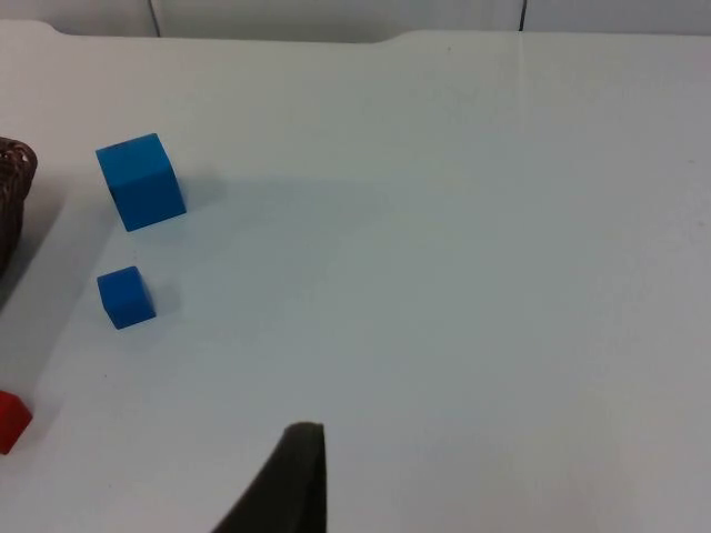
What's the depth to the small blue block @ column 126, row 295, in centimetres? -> Close to 46.9cm.
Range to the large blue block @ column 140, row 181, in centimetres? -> That's 51.3cm.
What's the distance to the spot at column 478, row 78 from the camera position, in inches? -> 26.0in from the camera.
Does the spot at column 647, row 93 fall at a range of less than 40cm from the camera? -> no
